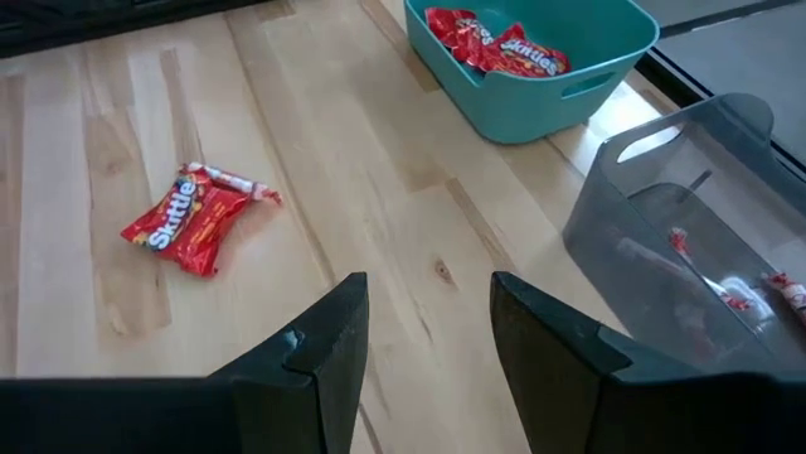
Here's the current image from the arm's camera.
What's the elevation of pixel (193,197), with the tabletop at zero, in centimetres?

2.0

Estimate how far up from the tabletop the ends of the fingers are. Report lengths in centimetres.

15.0

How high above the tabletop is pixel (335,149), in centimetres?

0.0

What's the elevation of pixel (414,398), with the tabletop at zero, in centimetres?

0.0

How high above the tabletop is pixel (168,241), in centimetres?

1.5

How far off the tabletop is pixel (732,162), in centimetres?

3.7

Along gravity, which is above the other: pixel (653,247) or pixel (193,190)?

pixel (653,247)

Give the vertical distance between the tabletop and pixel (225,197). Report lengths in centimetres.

1.6

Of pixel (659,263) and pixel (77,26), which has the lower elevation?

pixel (77,26)

